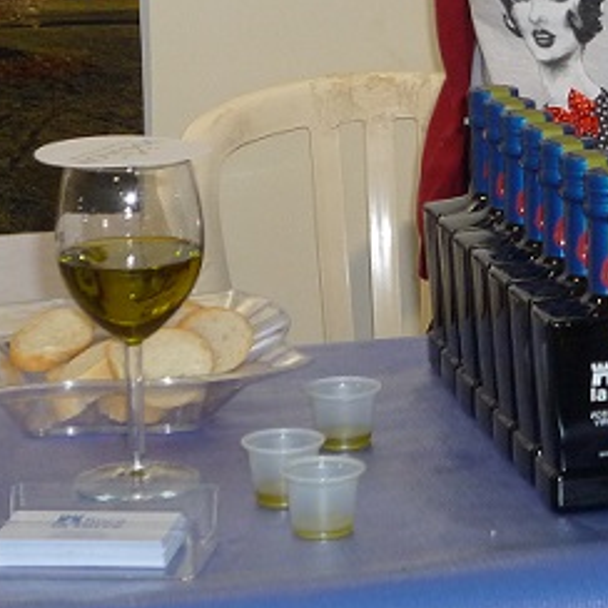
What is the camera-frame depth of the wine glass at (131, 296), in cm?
163.8
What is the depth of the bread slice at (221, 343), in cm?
181.5
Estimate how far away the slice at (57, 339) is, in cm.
180.0
